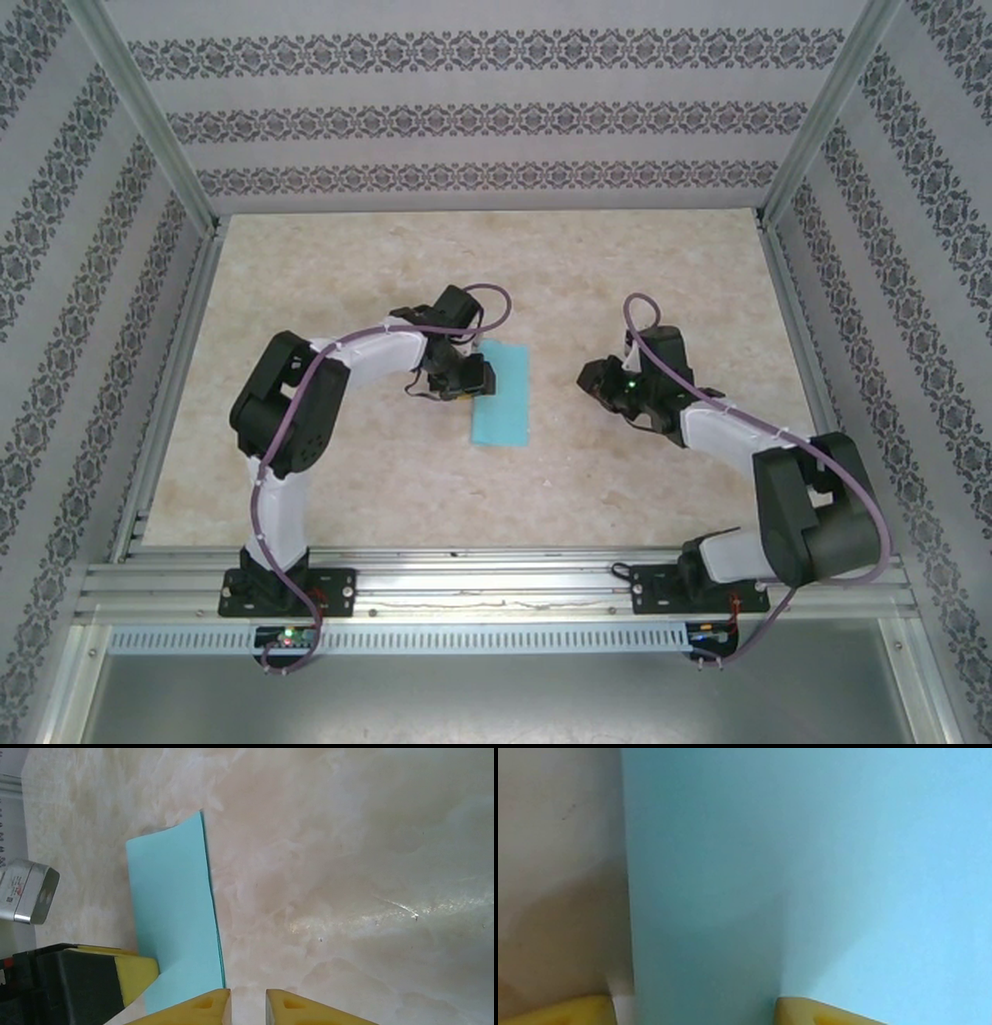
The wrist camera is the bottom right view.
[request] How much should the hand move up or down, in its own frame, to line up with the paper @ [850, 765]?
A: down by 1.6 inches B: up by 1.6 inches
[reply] B
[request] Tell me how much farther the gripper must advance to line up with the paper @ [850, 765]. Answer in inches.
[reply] 0.7 inches.
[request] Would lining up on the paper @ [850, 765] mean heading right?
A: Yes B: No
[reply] A
